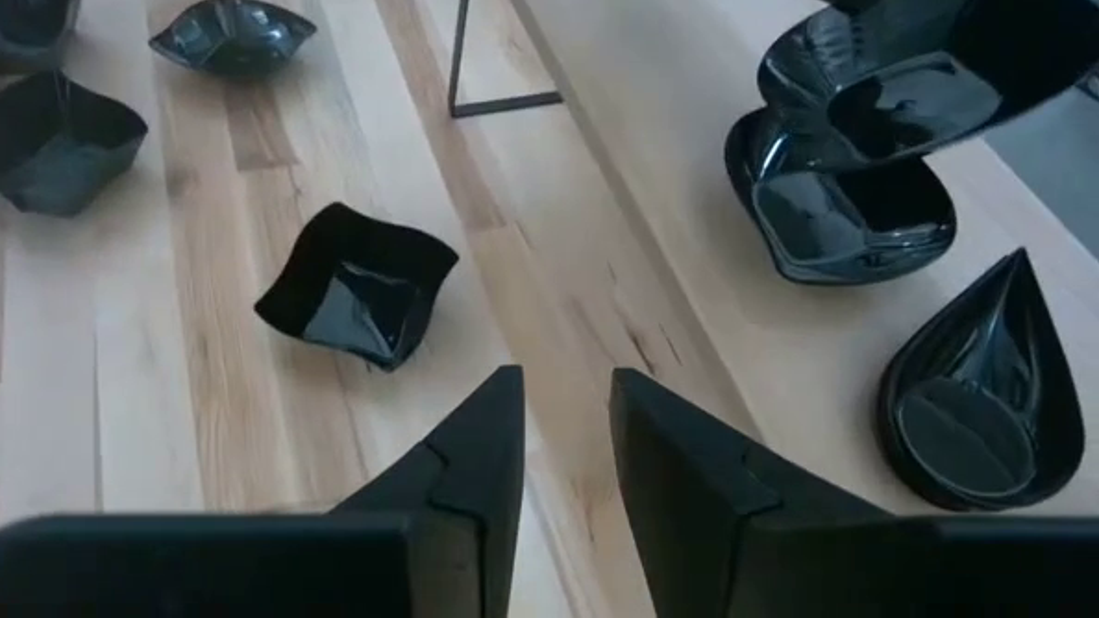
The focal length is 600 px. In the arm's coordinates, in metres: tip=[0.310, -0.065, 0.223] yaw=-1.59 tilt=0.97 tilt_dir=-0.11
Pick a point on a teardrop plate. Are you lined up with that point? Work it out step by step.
Teardrop plate: at (981, 396)
Going straight down, the gripper lands at: (467, 585)
Error right in the picture ≈ 0.153 m
Error up in the picture ≈ 0.035 m
Picture right, in the arm's axes = (cos(yaw), sin(yaw)) = (cos(-1.59), sin(-1.59)) = (-0.019, -1.000)
Picture up, in the arm's axes = (-sin(yaw), cos(yaw)) = (1.000, -0.019)
Move = error right × picture right + error up × picture up = 0.153 × (-0.019, -1.000) + 0.035 × (1.000, -0.019) = (0.032, -0.154) m
New position = tip + move = (0.310, -0.065) + (0.032, -0.154) = (0.342, -0.219) m
Length of the move = √(0.032² + (-0.154)²) = 0.157 m
Lined up (within 0.02 m)? 0.157 ≥ 0.02, so no
